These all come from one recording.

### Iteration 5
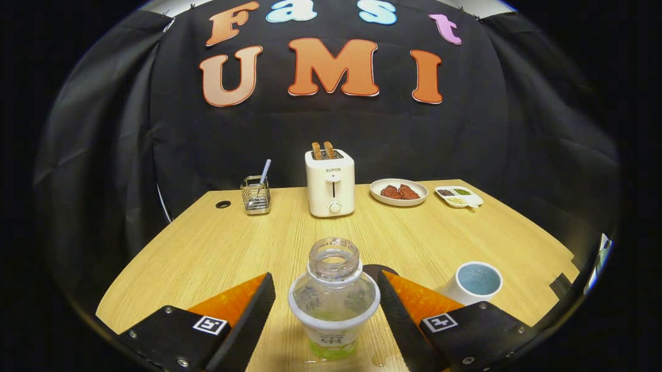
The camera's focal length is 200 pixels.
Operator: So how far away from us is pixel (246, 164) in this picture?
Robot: 27.1 inches
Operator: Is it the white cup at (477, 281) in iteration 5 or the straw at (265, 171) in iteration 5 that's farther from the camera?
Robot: the straw
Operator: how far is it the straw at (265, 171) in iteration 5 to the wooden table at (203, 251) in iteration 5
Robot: 11.2 inches

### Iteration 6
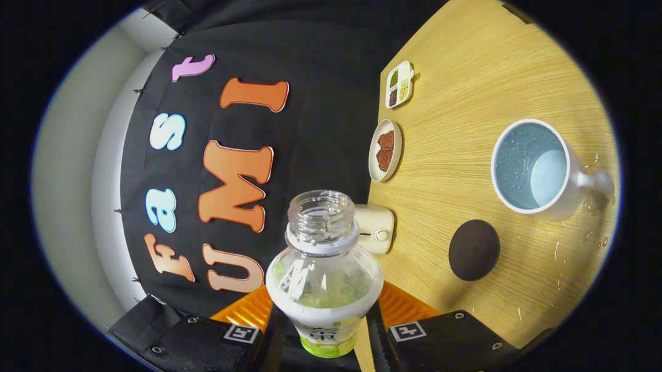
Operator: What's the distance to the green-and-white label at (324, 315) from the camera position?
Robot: 3.0 inches
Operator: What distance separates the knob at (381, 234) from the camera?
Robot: 15.3 inches
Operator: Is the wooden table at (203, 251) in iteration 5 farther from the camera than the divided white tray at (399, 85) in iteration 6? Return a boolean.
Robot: false
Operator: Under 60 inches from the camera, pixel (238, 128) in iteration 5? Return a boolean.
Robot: true

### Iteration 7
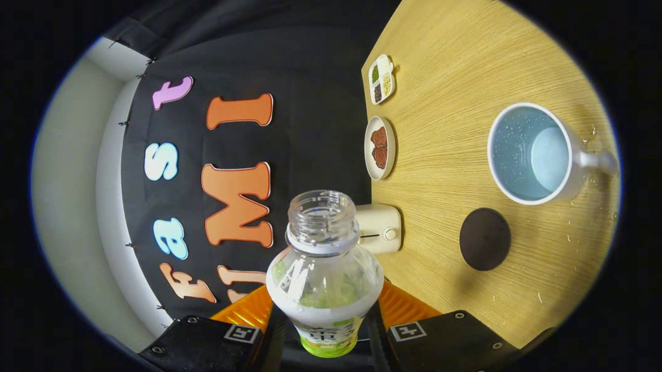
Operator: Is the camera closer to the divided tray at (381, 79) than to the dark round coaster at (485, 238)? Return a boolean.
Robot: false

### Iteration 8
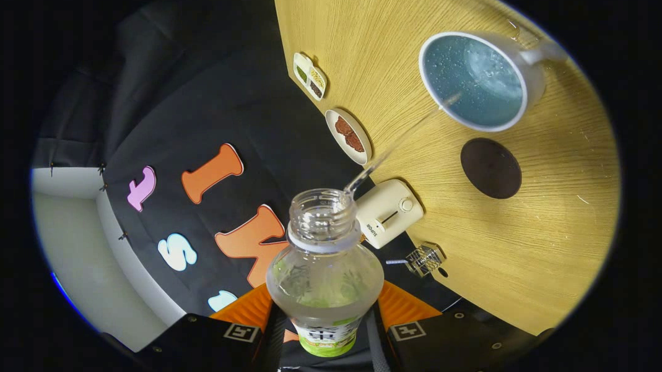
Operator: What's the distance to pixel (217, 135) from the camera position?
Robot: 26.8 inches
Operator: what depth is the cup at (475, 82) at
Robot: 4.4 inches
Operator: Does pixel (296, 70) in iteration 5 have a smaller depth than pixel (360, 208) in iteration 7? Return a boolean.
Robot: false

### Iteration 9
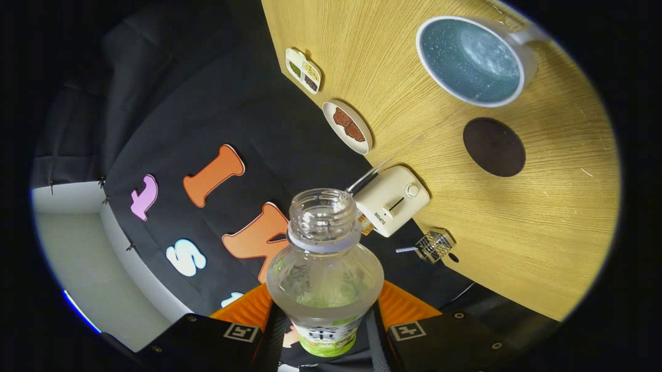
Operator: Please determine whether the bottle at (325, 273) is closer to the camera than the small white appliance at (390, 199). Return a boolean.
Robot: true

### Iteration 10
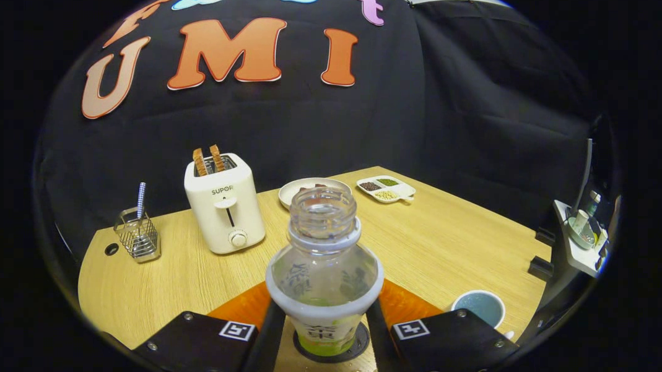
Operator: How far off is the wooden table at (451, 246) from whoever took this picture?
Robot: 13.4 inches
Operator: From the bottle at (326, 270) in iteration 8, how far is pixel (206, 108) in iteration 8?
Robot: 35.3 inches
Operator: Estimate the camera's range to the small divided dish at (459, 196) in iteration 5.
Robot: 22.4 inches
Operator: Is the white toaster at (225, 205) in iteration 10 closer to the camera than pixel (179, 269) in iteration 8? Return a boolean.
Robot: true
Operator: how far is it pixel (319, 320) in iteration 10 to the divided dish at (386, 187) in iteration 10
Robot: 21.3 inches
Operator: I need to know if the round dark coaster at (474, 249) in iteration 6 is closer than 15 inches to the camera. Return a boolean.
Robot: true
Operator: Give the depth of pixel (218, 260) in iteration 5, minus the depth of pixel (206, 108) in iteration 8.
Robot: -14.7 inches
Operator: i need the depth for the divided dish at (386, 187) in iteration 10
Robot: 23.1 inches
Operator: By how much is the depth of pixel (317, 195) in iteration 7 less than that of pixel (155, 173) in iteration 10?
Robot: 11.5 inches
